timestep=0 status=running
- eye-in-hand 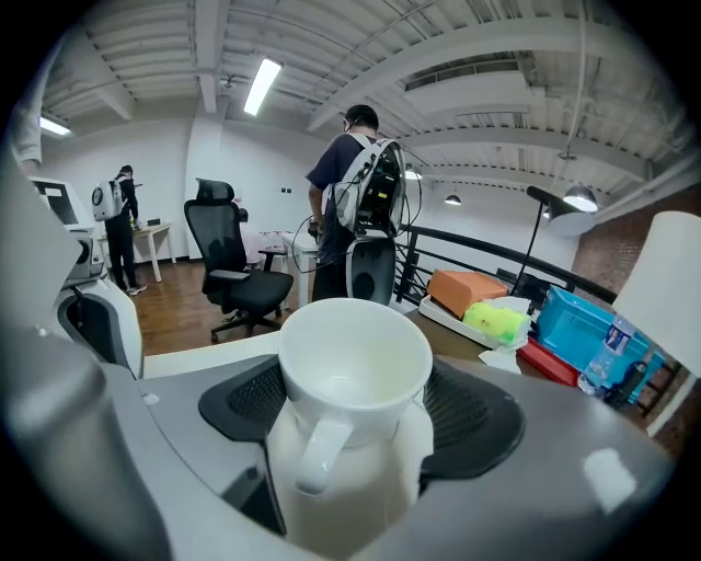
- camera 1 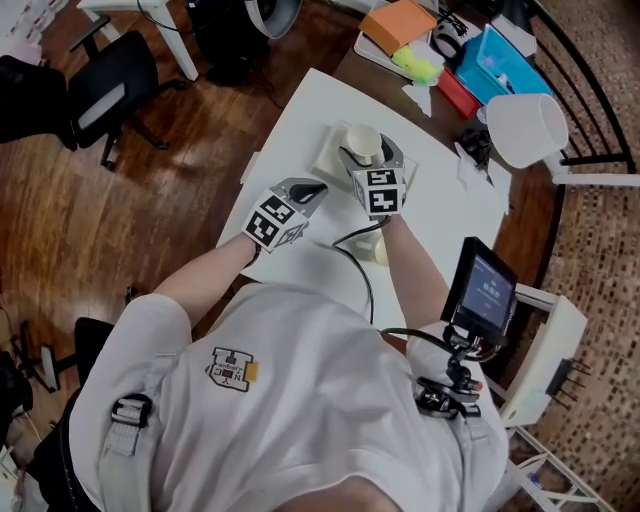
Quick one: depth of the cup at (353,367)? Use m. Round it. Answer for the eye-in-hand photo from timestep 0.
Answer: 0.1 meters
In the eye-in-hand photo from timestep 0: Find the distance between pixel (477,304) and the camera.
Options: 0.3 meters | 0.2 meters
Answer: 0.3 meters
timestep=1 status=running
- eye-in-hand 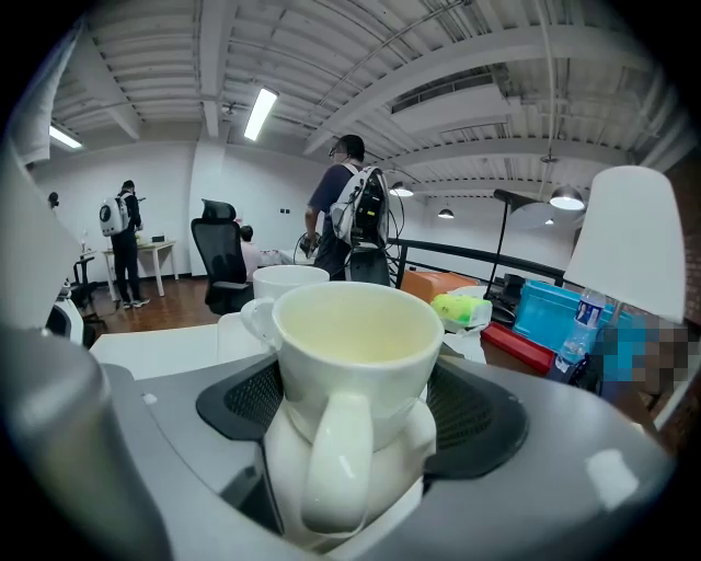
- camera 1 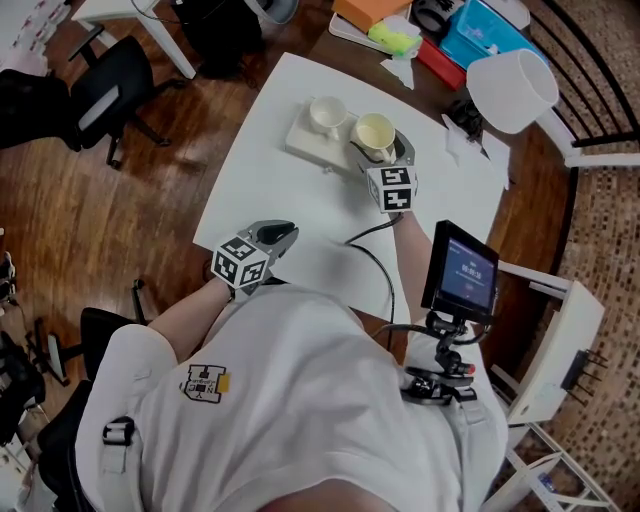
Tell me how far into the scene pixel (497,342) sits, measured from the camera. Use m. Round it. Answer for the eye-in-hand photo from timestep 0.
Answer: 0.3 meters
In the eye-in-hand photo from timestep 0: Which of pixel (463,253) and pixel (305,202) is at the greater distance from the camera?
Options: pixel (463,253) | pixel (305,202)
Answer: pixel (463,253)
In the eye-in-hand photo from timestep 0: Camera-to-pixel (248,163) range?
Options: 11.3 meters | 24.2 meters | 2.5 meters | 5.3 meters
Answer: 2.5 meters
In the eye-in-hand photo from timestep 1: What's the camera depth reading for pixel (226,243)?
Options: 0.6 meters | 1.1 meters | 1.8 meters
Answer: 1.1 meters
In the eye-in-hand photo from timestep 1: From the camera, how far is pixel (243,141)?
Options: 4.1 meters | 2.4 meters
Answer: 2.4 meters
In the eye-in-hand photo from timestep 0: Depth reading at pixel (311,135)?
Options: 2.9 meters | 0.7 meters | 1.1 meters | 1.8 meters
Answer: 2.9 meters
